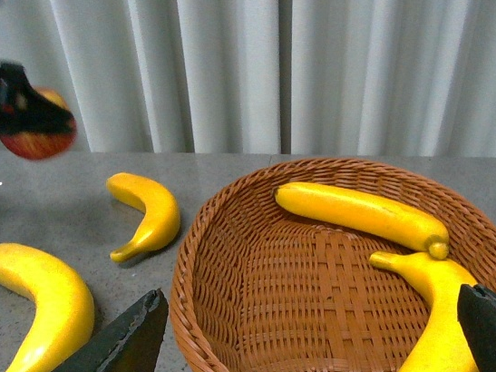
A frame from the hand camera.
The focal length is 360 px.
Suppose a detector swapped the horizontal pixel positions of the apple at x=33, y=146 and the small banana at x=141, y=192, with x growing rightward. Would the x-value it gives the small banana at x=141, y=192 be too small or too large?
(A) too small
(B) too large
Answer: (A) too small
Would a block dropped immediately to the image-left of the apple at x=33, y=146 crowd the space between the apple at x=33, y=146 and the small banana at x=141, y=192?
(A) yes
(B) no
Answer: (B) no
